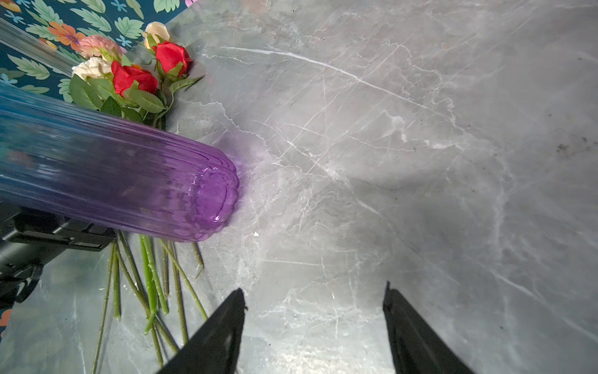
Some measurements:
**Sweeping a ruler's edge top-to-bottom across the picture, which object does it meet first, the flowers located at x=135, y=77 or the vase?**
The flowers

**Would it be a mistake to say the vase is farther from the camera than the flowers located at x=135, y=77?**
Yes

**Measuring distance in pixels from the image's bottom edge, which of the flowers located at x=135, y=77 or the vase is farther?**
The flowers

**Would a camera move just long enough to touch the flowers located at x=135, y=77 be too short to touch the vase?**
No

